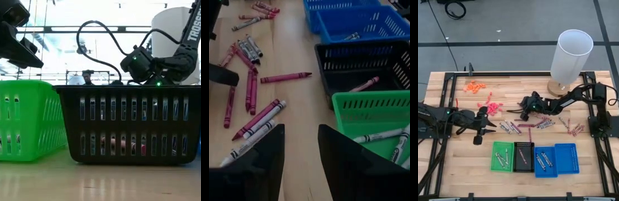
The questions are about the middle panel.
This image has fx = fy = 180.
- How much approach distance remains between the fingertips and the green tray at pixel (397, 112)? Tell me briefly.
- Looks like 5.2 inches.
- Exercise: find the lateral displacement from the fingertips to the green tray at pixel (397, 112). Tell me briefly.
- From here, 5.6 inches to the right.
